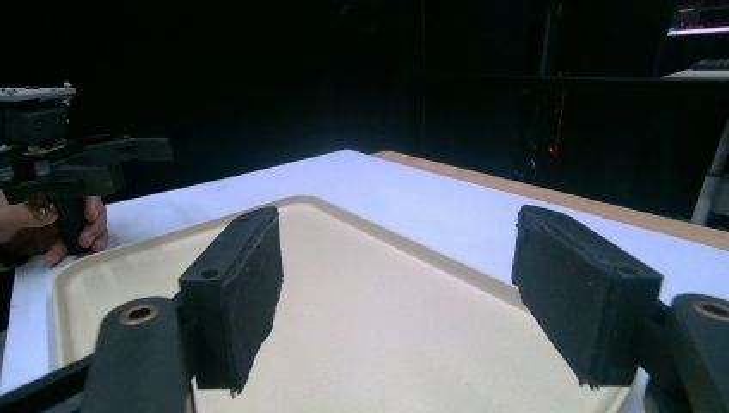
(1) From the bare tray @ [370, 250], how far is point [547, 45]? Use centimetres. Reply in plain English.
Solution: Straight-line distance, the bare tray @ [370, 250] to point [547, 45]: 182.5cm.
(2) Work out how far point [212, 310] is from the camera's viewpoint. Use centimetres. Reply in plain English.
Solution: By my estimate, point [212, 310] is 6.3cm from the camera.
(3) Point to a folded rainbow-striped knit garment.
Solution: The camera can't see the folded rainbow-striped knit garment from here.
